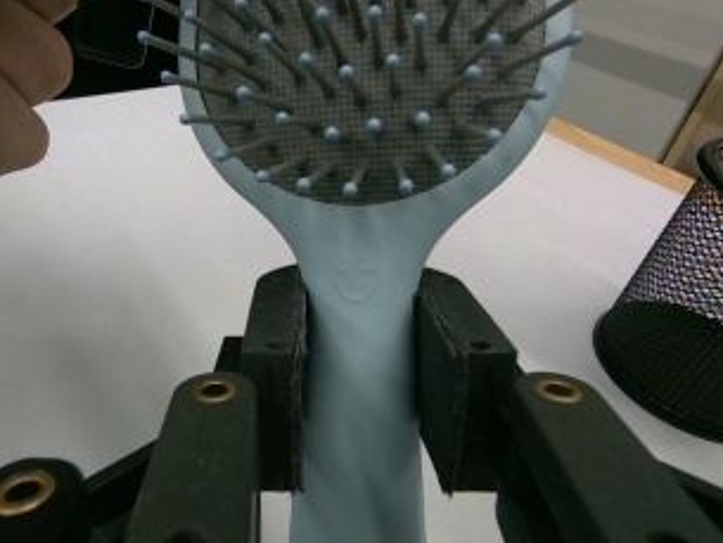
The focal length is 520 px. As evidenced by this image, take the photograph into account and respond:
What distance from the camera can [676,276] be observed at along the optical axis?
217mm

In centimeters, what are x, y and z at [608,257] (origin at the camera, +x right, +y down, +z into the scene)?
(14.9, -0.8, 32.9)

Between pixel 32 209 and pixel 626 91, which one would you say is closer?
pixel 32 209

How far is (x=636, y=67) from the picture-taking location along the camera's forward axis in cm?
134.0

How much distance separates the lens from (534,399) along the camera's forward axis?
2.72 inches

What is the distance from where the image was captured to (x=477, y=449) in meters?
0.077

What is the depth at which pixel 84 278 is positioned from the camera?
0.242m

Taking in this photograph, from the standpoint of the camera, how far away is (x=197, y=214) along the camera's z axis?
30.0cm

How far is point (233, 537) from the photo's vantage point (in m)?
0.045

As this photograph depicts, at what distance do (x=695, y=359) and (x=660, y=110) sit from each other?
4.382 ft

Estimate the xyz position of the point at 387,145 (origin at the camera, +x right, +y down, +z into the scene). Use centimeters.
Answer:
(0.4, -2.0, 8.5)

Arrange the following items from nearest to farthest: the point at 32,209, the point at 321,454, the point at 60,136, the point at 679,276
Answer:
1. the point at 321,454
2. the point at 679,276
3. the point at 32,209
4. the point at 60,136

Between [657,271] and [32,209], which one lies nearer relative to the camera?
[657,271]

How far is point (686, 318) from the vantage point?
21.7cm

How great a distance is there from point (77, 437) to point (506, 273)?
22.9 cm

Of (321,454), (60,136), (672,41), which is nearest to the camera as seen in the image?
(321,454)

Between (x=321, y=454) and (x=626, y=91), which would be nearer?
(x=321, y=454)

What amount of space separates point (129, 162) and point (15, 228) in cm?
9.3

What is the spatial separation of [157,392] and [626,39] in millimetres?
1482

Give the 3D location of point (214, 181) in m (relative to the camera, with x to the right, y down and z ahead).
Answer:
(-0.097, -0.059, 0.330)

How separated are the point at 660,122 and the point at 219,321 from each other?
55.97 inches

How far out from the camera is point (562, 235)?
34.1 cm

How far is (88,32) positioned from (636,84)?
58.18 inches
